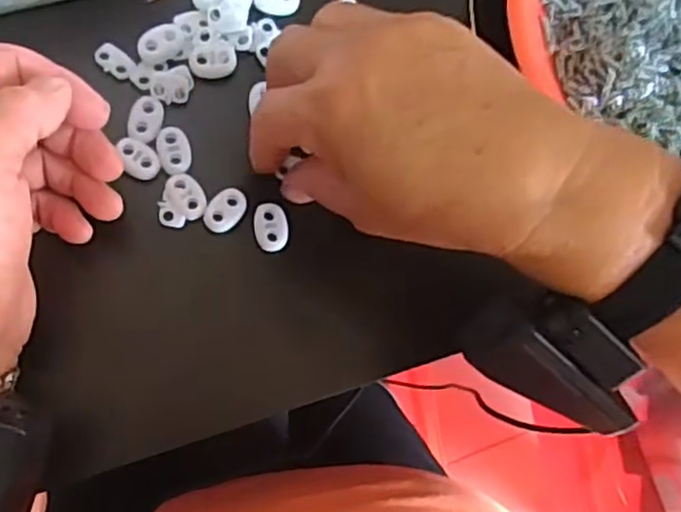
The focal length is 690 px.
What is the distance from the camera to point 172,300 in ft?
1.048

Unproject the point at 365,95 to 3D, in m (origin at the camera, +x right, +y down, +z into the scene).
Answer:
(0.007, -0.055, 0.257)

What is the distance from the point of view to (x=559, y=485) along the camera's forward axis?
0.668 m

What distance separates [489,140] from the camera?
0.252 m

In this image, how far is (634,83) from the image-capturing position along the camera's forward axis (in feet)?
1.233

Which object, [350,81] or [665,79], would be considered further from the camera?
[665,79]

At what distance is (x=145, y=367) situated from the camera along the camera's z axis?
12.34 inches

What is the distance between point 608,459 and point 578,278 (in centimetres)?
46.2

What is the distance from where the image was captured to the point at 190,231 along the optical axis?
32.2 cm

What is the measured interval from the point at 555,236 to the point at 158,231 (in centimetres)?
17.1

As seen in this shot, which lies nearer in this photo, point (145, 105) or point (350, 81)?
point (350, 81)

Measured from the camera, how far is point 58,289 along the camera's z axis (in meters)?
0.305

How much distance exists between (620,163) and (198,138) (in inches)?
7.07

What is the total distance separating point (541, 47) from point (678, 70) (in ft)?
0.223

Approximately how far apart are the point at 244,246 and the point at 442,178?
0.362ft

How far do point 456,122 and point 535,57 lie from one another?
0.133 metres

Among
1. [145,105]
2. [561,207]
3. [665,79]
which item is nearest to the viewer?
[561,207]

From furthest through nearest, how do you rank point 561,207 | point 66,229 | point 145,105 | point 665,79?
point 665,79, point 145,105, point 66,229, point 561,207

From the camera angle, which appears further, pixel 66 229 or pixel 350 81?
pixel 66 229

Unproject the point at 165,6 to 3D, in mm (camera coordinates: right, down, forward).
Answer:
(-87, -119, 346)

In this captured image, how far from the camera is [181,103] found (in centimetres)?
33.5

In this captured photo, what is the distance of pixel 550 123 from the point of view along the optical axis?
0.258 metres

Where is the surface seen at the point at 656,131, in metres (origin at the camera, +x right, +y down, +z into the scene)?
(0.149, -0.056, 0.374)
